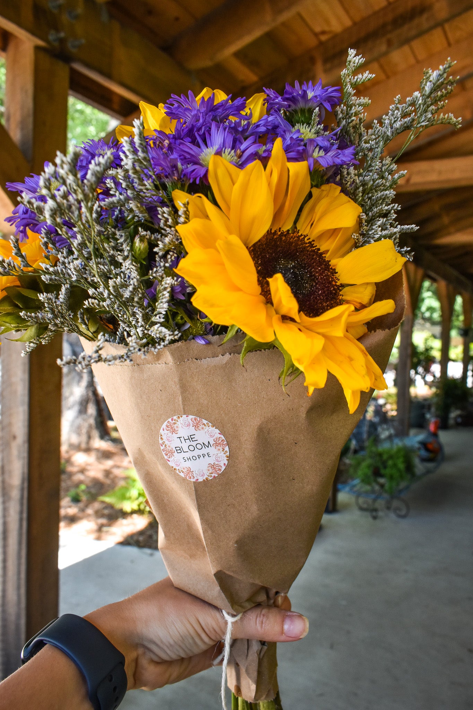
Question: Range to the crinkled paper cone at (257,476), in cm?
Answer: 45.6

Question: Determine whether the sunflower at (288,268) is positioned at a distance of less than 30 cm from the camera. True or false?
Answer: false

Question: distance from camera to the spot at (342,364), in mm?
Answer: 402

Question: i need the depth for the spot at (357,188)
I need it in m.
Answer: 0.440

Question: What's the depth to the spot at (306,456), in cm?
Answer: 45.5

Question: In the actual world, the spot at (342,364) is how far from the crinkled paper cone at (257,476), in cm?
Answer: 10.8

